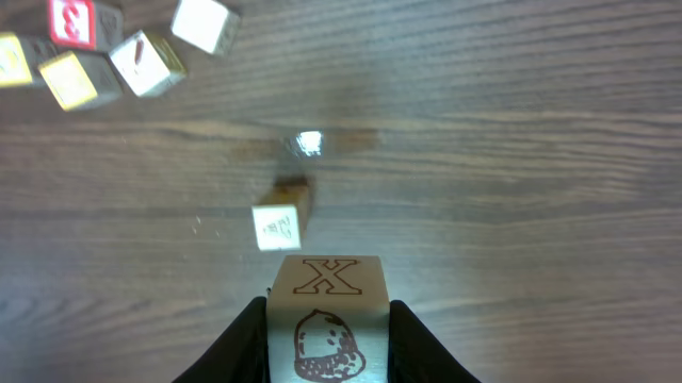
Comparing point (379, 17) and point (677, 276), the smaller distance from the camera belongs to point (379, 17).
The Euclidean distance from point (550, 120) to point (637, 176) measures 9 centimeters.
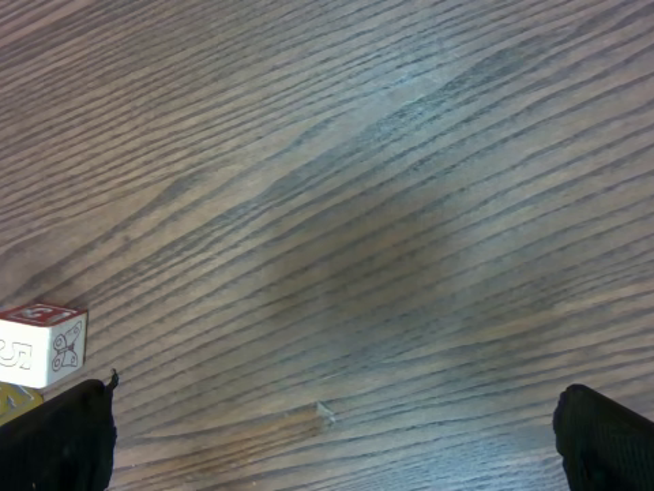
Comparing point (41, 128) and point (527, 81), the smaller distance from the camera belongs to point (527, 81).
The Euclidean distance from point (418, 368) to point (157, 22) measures 21 centimeters.
